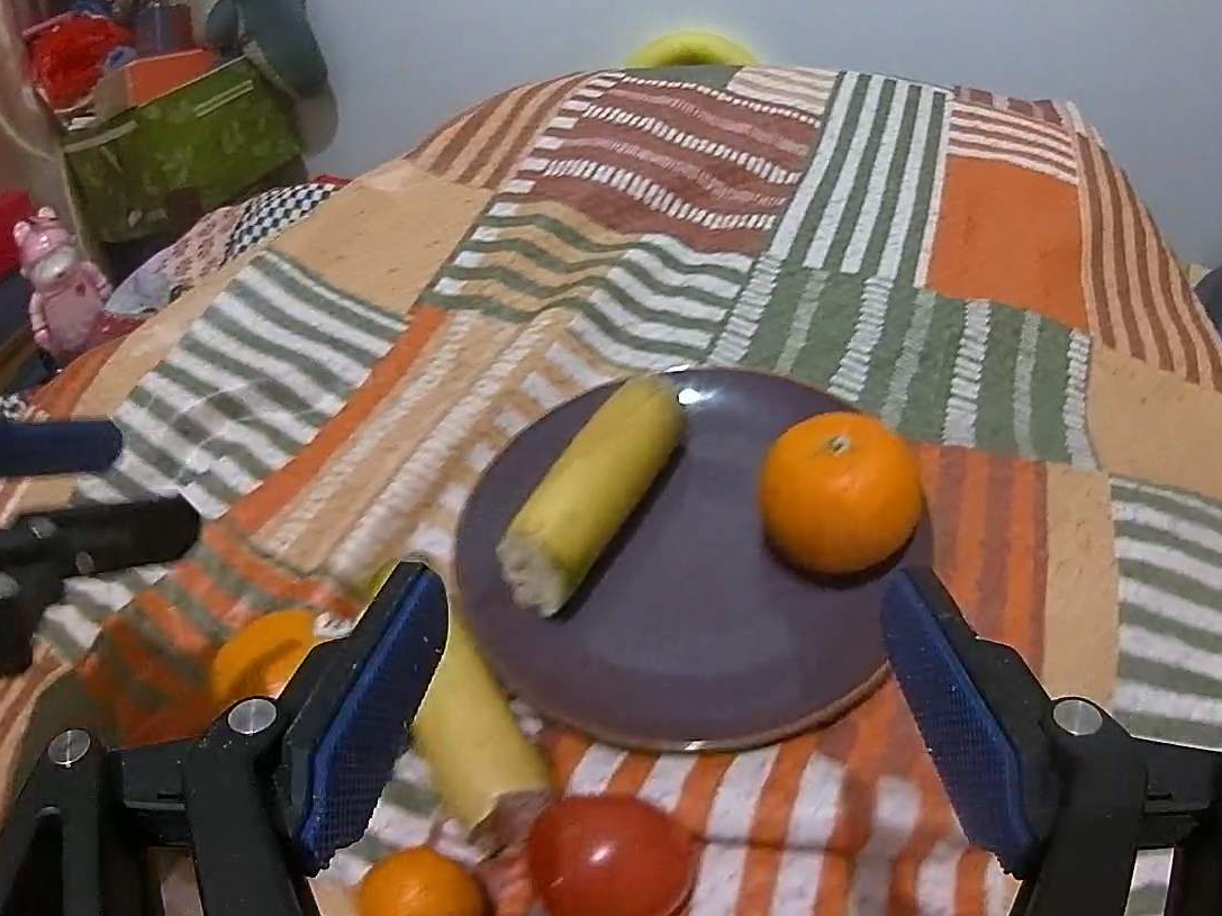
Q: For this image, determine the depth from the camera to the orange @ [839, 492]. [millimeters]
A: Approximately 244 millimeters.
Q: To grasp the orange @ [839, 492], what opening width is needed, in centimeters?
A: That'd be about 6.2 centimeters.
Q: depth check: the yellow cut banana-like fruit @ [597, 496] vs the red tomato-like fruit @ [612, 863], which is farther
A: That would be the yellow cut banana-like fruit.
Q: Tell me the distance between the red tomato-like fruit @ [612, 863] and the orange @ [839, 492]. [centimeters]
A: About 14.8 centimeters.
